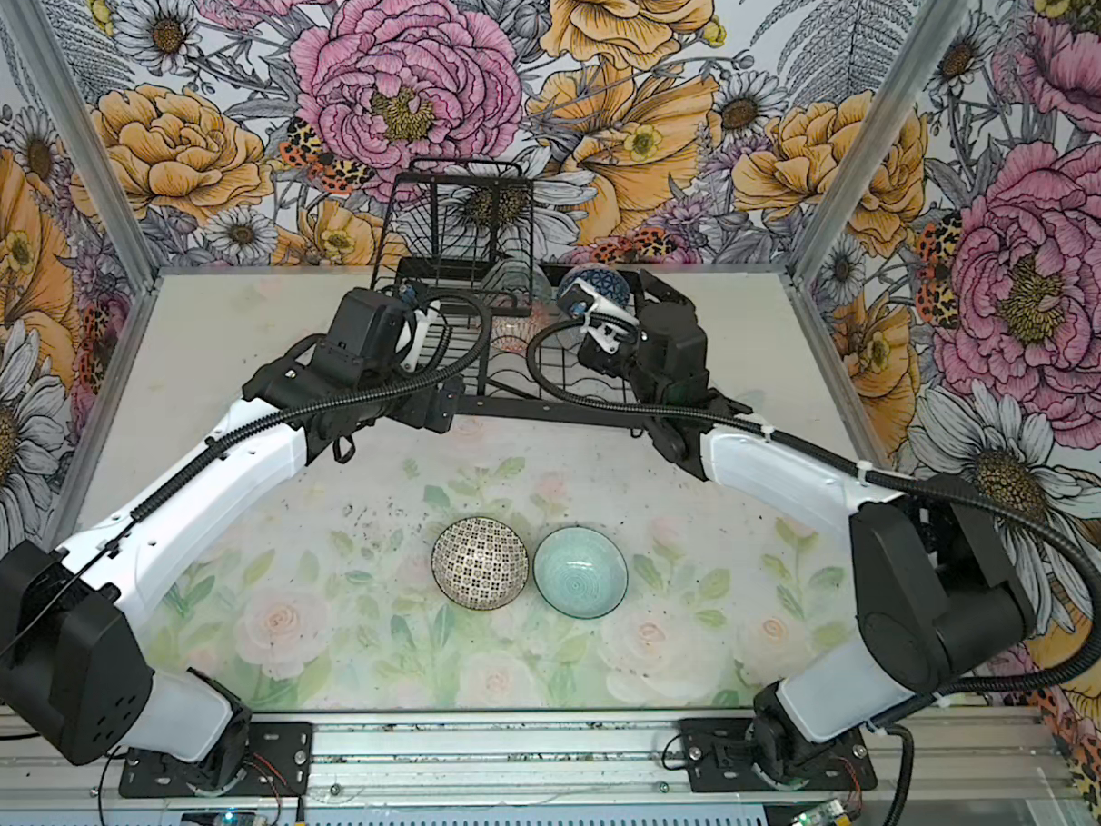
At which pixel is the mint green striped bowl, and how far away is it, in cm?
(580, 571), 87.9 cm
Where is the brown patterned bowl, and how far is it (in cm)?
(479, 562), 89.0 cm
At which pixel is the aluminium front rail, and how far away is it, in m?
(356, 757), 0.769 m
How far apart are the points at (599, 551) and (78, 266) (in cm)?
87.3
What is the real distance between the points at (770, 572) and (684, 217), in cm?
59.4
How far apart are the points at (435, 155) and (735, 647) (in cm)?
80.0
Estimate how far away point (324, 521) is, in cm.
93.6
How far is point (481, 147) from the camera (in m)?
1.09
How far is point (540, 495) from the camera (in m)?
0.96
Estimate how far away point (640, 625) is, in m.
0.85
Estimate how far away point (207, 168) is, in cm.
112.1
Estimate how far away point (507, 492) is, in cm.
97.2
